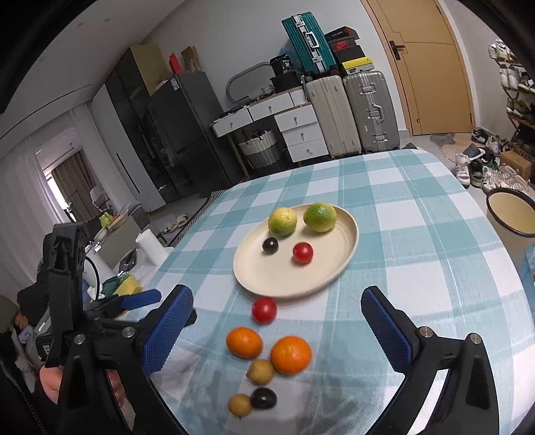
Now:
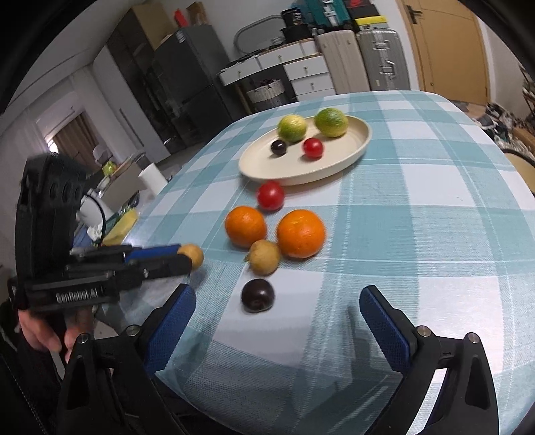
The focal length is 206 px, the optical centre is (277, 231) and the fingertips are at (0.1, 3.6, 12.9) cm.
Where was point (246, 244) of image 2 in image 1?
[245, 357]
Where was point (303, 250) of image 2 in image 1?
[292, 371]
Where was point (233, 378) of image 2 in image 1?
out of view
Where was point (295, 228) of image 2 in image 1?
[285, 356]
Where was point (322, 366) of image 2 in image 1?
out of view
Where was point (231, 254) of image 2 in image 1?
[233, 360]
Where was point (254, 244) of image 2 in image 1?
[252, 363]
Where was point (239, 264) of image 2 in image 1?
[240, 371]
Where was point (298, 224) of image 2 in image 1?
[288, 353]
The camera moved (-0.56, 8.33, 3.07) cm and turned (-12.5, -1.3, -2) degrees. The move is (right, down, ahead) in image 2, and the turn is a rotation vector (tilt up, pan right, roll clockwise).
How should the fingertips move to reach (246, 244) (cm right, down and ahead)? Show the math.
Match in image 1: (245, 357)
Lens distortion: too large to triangulate
Estimated depth ~ 19.6 cm
Right of the camera = (x - centre x) * depth / focal length = (246 - 277) * 19.6 / 206 = -2.9 cm
Down from the camera = (y - centre y) * depth / focal length = (244 - 231) * 19.6 / 206 = 1.2 cm
Offset = (right, down, depth) - fingertips = (-2.9, 1.2, 19.6) - (0.1, 3.6, 12.9) = (-3.0, -2.4, 6.7) cm
Between the fingers? no
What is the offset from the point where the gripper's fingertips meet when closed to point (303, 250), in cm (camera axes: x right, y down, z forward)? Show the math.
Match in image 1: (292, 371)
Lens distortion: too large to triangulate
Estimated depth ~ 16.4 cm
Right of the camera = (x - centre x) * depth / focal length = (303 - 277) * 16.4 / 206 = 2.1 cm
Down from the camera = (y - centre y) * depth / focal length = (250 - 231) * 16.4 / 206 = 1.5 cm
Offset = (right, down, depth) - fingertips = (2.1, 1.5, 16.4) - (0.1, 3.6, 12.9) = (2.0, -2.1, 3.5) cm
Between the fingers? no
